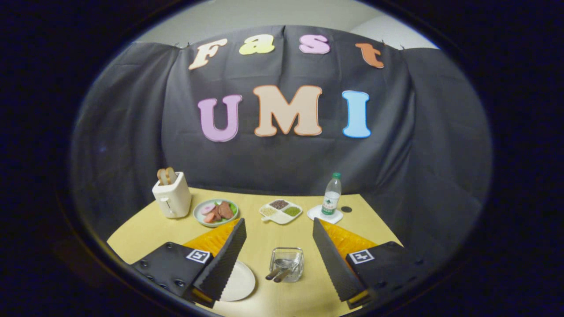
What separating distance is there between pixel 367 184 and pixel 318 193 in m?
0.310

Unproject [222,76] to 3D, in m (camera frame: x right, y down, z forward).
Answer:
(-0.367, -0.590, 0.637)

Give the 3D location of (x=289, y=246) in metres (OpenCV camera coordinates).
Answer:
(0.016, 0.315, 0.409)

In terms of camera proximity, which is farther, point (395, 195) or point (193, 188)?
point (193, 188)

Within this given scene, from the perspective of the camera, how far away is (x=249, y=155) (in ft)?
2.603

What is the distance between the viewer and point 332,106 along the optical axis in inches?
26.59

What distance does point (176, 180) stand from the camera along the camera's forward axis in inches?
20.32

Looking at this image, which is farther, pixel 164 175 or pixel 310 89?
pixel 310 89

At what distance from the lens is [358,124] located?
27.04 inches

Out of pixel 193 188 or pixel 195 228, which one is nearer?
pixel 195 228

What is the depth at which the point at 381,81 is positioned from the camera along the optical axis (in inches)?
22.73

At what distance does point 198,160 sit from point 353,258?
3.155 feet

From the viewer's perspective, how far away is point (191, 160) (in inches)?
32.10

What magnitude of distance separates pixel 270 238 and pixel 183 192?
0.456 m

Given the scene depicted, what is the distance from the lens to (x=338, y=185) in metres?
0.503

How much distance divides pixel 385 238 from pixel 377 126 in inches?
25.70

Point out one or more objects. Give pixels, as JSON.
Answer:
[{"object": "small clear-looking wire cutlery holder", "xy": [286, 263]}, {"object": "round cream plate", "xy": [240, 281]}]

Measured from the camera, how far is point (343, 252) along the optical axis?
7.7cm
